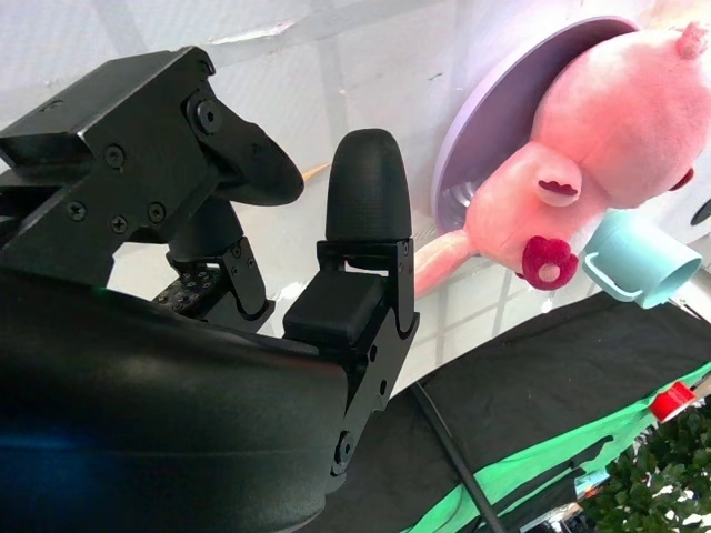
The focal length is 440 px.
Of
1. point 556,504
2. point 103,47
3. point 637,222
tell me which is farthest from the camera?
point 556,504

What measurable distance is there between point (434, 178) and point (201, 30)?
183 millimetres

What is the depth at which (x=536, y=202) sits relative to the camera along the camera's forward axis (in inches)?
10.84

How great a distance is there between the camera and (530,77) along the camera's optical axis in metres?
0.291

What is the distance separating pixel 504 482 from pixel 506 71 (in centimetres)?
84.3

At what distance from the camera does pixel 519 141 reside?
336mm

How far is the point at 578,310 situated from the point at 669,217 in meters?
0.434

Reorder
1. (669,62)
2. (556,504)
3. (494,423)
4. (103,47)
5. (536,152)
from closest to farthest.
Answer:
(103,47)
(669,62)
(536,152)
(494,423)
(556,504)

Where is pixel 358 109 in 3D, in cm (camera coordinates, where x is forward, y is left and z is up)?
(26.5, 0.0, 9.7)

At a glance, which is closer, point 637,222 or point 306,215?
point 306,215

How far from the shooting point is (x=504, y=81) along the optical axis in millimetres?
288

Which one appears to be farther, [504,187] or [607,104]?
[504,187]

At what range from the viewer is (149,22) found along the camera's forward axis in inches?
7.36

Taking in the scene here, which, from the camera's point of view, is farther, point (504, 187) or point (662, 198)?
point (662, 198)

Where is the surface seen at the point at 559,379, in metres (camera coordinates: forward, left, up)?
(0.895, -0.412, -0.225)

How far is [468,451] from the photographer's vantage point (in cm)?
80.4

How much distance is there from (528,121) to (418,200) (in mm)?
99

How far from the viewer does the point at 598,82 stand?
248 millimetres

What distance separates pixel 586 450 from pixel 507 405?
34.1 cm

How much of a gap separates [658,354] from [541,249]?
871 millimetres

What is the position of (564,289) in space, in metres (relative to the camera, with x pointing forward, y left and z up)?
(0.598, -0.283, -0.027)

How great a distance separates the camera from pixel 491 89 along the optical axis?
0.276 metres

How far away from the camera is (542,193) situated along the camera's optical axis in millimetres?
267
